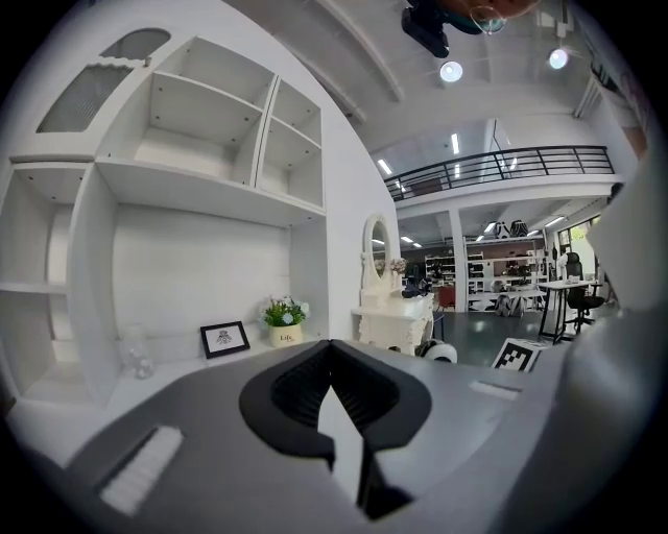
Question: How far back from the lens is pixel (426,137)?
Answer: Approximately 3.77 m.

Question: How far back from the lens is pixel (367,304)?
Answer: Approximately 1.18 m.

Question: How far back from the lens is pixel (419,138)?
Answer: Approximately 3.88 m.

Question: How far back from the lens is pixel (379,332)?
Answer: Approximately 1.00 m.

